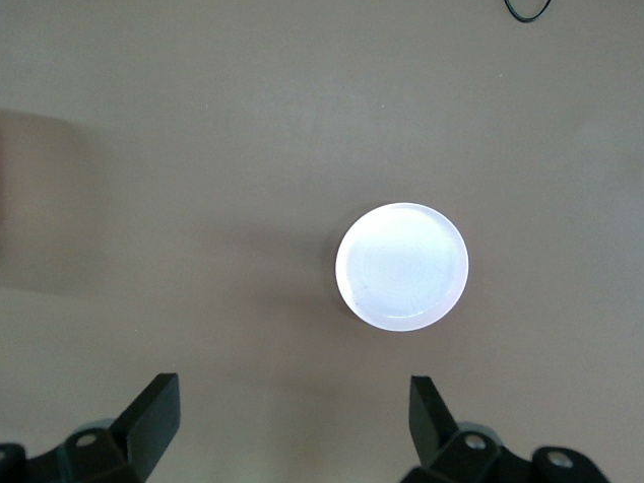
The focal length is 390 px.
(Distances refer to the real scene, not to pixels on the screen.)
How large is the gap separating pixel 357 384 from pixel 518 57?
20.25 inches

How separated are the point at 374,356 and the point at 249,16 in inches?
20.06

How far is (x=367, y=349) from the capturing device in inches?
23.31

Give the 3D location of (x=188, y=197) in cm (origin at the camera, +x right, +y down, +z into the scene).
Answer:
(-19.1, -6.3, 56.2)

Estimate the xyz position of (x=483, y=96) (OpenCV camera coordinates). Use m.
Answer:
(0.216, -0.194, 0.523)

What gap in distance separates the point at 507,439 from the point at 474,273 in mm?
278

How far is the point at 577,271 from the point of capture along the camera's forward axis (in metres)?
0.559

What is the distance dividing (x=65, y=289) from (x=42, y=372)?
0.486 ft

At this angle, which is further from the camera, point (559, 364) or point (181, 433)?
point (181, 433)

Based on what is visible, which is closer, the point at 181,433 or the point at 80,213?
the point at 80,213

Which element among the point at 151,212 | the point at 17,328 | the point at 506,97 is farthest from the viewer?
the point at 17,328

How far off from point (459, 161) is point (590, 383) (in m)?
0.394

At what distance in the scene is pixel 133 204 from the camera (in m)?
0.567

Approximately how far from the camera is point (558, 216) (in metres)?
0.547

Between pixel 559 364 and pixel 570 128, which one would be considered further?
pixel 559 364

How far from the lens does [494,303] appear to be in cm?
57.2

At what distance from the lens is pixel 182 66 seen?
53.2 centimetres

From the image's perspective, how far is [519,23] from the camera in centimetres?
50.6

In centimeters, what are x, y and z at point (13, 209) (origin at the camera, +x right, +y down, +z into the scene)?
(-45.3, -4.7, 57.6)

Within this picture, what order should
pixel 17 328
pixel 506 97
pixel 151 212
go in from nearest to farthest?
pixel 506 97
pixel 151 212
pixel 17 328

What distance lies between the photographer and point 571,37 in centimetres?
50.6

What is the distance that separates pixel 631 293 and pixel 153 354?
2.353ft

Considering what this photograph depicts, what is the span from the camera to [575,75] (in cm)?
51.4
